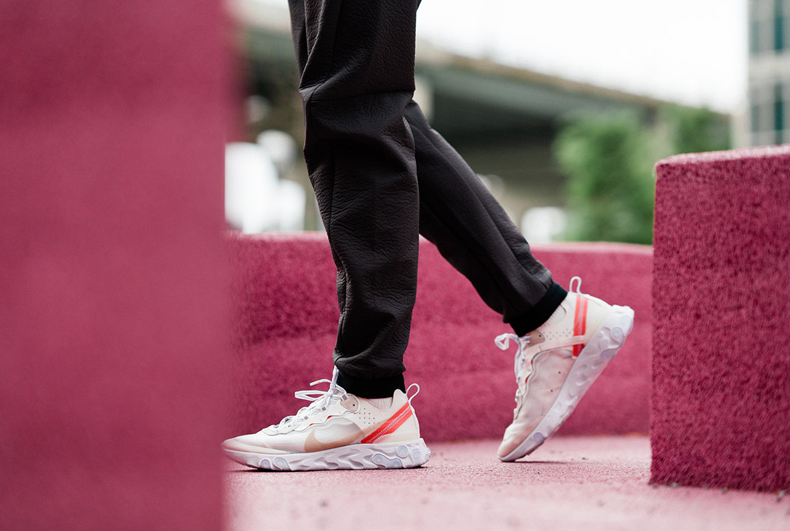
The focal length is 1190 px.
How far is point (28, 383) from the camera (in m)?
1.037
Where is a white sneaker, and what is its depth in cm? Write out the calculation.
Location: (337, 435)
Opposite edges: (222, 446), (418, 427)
Span in the image = sqrt((418 - 222)**2 + (446 - 427)**2) = 197 px
Actual span ~ 28.4 cm
Distance = focal length * actual span / span in the image = 1190 * 28.4 / 197 = 171.6 cm
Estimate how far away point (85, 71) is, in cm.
105.0
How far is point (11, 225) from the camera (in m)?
1.048
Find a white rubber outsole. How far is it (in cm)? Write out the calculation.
Location: (339, 457)
Opposite edges: (227, 456), (430, 455)
Span in the image = sqrt((430 - 227)**2 + (456 - 455)**2) = 203 px
Actual span ~ 29.1 cm
Distance = focal length * actual span / span in the image = 1190 * 29.1 / 203 = 170.6 cm
